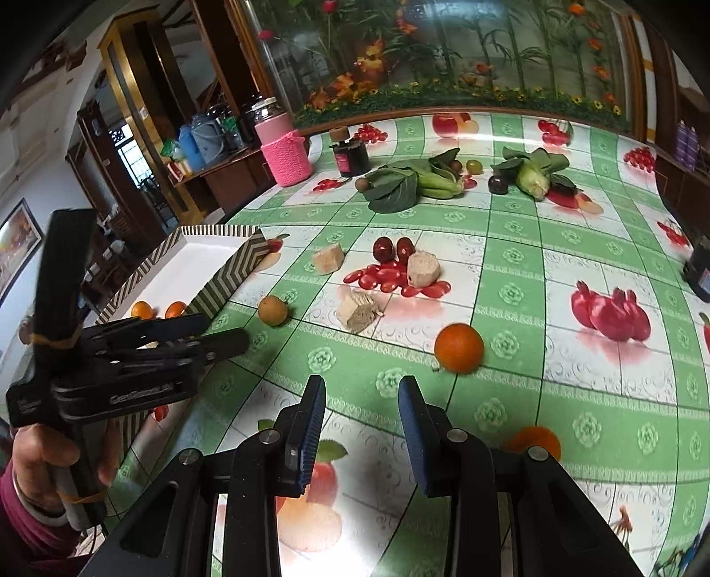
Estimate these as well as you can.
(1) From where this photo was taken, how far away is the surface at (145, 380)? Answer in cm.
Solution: roughly 9.5 centimeters
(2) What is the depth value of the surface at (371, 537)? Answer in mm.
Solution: roughly 112 millimeters
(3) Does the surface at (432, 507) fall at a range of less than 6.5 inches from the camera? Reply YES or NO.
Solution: YES
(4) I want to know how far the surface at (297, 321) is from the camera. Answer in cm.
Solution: roughly 23.2 centimeters
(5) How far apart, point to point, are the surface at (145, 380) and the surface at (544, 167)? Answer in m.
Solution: roughly 0.448 meters
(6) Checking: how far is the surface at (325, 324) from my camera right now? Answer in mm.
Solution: roughly 222 millimeters
